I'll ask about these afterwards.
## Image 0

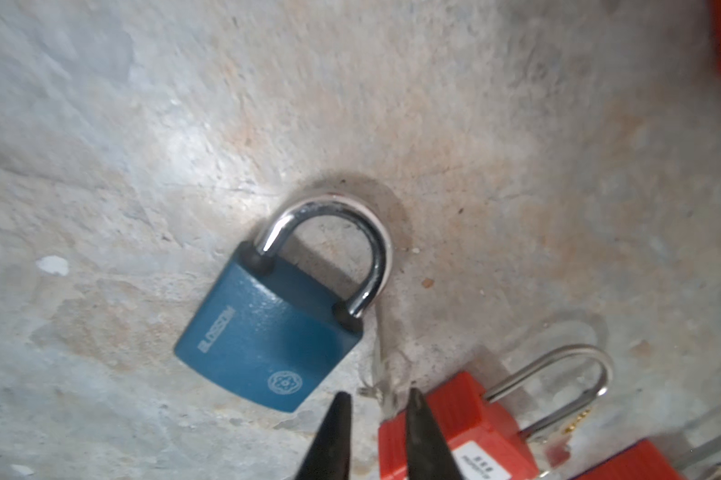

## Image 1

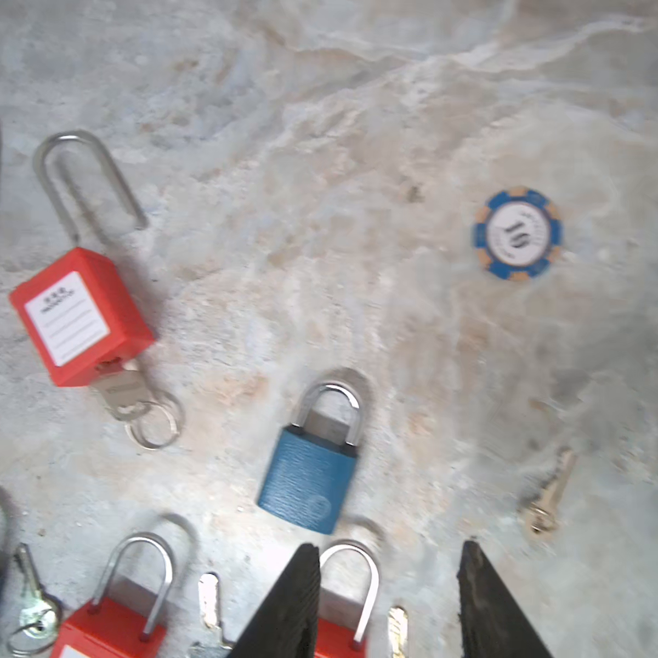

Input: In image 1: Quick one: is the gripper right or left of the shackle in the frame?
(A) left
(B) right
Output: B
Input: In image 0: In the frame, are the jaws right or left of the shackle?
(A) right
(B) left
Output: B
